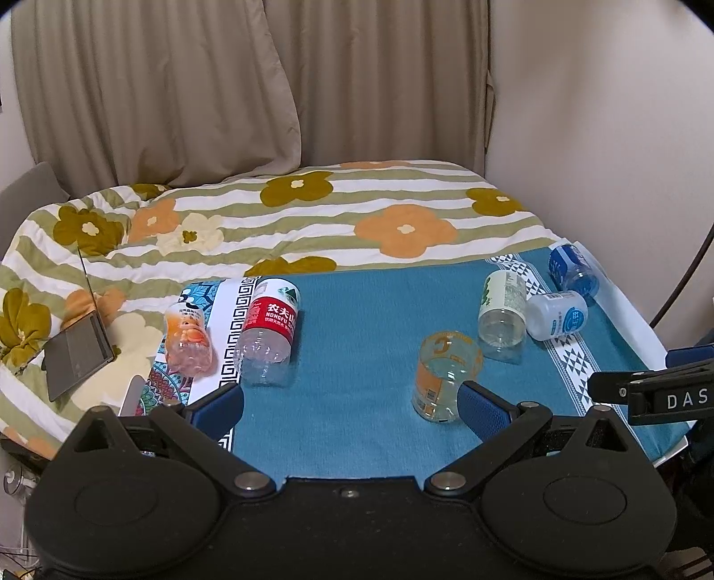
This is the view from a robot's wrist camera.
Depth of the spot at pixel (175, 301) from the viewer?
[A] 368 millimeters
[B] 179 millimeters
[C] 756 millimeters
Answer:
C
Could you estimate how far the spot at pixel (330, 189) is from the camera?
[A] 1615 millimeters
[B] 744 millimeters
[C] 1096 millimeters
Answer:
C
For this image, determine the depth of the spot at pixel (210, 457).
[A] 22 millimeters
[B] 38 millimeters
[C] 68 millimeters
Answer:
C
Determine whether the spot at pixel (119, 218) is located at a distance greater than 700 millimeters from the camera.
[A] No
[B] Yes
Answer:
B
